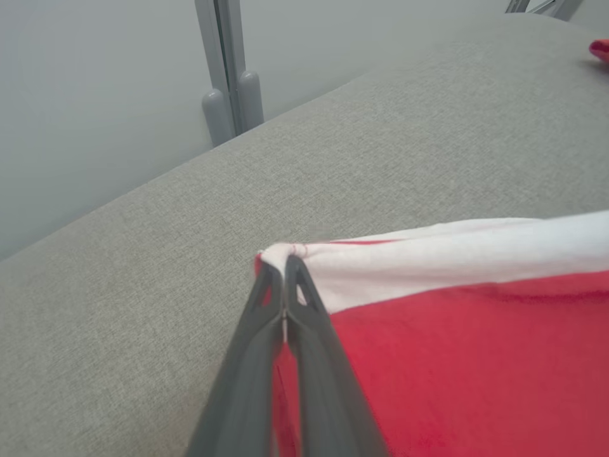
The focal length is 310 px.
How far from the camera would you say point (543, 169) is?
239 mm

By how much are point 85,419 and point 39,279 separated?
98 millimetres

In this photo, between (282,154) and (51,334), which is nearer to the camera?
(51,334)

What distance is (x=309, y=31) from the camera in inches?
20.78

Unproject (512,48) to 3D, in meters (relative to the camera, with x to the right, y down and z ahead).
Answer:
(0.244, -0.211, 0.364)

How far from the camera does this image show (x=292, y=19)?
490 millimetres

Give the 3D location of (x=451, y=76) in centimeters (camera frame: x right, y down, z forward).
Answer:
(14.9, -15.5, 31.9)

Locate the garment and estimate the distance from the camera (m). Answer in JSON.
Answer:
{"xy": [505, 343], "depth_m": 0.155}

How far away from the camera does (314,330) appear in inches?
2.88

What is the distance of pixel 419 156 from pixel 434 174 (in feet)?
0.066

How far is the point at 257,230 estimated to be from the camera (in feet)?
0.666

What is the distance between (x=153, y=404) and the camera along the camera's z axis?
145 millimetres

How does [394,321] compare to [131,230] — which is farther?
[131,230]

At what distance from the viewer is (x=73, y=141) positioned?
1.236 ft

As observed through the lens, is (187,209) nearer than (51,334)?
No

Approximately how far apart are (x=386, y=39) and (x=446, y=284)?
0.671 metres

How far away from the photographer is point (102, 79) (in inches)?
13.87

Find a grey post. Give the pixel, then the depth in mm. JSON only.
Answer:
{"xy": [234, 70], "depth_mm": 489}

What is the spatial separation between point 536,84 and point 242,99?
1.367ft
